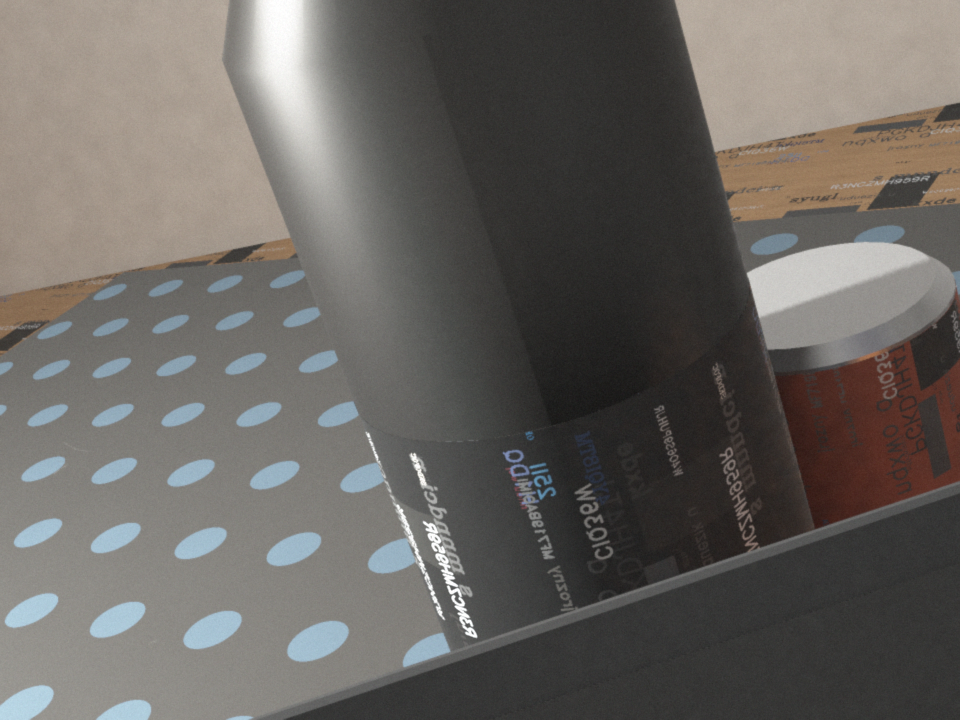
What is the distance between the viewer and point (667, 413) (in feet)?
0.982

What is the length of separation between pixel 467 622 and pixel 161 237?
3.277 meters

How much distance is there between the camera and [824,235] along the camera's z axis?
73.9 centimetres

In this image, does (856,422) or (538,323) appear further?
(856,422)

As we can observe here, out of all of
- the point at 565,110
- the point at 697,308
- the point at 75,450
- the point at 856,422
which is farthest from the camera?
the point at 75,450

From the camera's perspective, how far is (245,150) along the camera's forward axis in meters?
3.342

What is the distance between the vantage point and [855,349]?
36.3 centimetres

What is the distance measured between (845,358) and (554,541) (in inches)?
3.82

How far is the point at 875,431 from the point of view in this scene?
0.369m

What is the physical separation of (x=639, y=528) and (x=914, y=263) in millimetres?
127

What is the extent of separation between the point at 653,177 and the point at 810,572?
0.113 m

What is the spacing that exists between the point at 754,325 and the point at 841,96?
2720 millimetres

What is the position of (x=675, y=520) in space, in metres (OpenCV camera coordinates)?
(0.038, 0.032, 0.307)

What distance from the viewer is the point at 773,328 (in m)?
0.380

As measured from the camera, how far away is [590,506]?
0.302 meters

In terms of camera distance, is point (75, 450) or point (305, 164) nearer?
point (305, 164)

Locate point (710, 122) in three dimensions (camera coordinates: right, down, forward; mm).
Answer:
(446, -460, 3020)

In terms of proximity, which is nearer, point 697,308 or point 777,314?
point 697,308

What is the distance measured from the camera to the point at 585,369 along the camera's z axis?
29.1 cm

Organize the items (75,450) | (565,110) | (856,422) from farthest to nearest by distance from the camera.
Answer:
(75,450) → (856,422) → (565,110)

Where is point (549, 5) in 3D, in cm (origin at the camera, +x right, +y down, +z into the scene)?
(1.2, -6.1, 26.8)

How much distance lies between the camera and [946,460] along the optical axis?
37.8 cm

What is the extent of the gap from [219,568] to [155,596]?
2.7 centimetres
